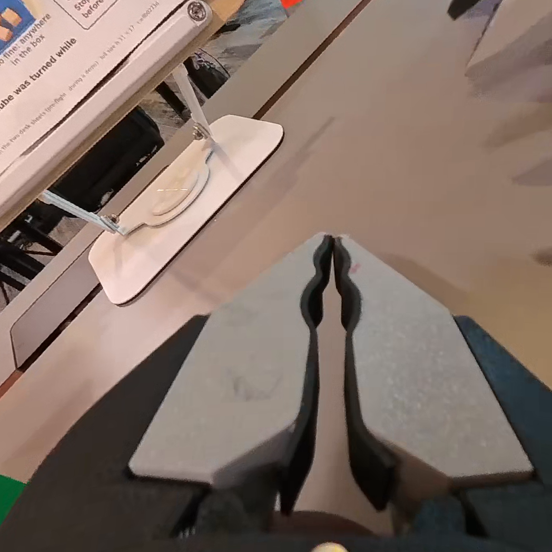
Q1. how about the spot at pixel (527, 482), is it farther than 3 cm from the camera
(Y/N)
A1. Y

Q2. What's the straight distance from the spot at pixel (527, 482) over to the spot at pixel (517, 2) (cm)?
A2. 15.1 cm

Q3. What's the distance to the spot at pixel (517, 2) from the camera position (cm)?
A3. 13.3 cm

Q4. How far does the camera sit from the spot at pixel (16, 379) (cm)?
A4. 43.9 cm

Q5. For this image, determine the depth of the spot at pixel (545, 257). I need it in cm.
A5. 17.7 cm

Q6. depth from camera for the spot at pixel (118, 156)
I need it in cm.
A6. 189.4 cm

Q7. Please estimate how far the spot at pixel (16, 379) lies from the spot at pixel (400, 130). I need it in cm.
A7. 41.3 cm

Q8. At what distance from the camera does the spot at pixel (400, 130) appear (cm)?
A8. 30.0 cm

